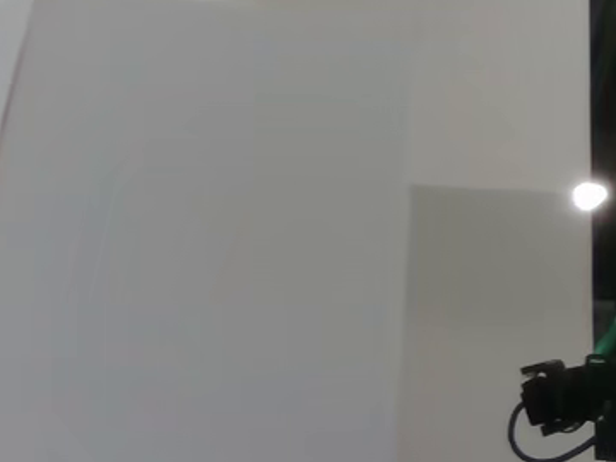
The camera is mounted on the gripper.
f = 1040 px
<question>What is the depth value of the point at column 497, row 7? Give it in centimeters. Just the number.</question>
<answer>222.5</answer>
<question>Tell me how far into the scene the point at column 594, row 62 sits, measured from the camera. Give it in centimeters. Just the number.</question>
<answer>421.2</answer>
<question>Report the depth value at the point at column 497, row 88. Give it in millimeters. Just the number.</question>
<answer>2125</answer>
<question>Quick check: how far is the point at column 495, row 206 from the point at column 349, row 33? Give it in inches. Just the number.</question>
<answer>37.9</answer>
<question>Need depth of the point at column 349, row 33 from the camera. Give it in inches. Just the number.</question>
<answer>43.2</answer>
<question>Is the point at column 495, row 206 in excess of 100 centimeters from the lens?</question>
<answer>yep</answer>
